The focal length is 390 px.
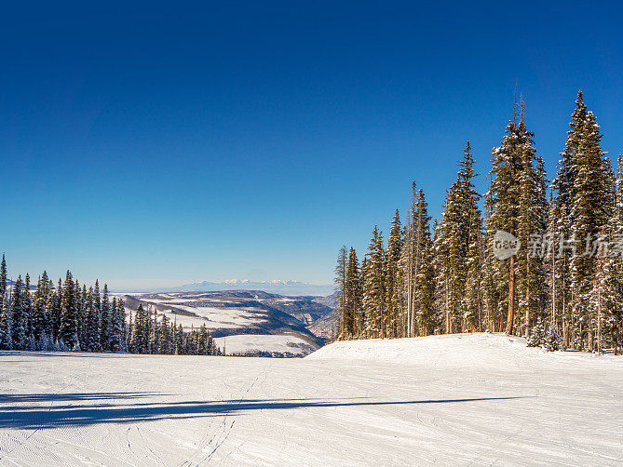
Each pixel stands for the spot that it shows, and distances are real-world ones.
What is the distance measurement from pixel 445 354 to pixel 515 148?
17125mm

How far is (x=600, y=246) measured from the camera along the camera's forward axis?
85.9 feet

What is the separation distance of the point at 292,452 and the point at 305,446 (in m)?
0.33

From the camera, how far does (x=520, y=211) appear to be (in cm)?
2769

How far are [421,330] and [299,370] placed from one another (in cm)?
3305

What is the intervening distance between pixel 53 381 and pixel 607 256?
31.8 metres

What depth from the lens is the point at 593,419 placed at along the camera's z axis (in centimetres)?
744

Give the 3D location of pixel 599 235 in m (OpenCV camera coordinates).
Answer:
(19.86, 0.18, 26.04)

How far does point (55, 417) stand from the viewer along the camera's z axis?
26.4 ft

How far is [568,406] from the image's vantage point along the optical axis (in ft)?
28.0

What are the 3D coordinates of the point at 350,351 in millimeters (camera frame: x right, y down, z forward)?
(3006, 8947, 29088)

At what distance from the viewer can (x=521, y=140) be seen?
1138 inches

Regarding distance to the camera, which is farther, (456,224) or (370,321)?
(370,321)

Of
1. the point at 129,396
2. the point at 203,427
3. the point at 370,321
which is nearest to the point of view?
the point at 203,427

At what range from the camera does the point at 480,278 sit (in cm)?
3888

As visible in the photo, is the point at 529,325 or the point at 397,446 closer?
the point at 397,446

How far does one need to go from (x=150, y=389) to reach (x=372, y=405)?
6.76 m

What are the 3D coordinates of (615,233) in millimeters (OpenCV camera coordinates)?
(20930, -9, 25968)

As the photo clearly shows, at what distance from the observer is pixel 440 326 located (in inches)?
2033

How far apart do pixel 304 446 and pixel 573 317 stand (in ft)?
124

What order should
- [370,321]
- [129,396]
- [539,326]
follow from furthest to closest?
[370,321] > [539,326] > [129,396]

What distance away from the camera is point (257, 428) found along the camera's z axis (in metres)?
7.14

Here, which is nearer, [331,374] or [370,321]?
[331,374]
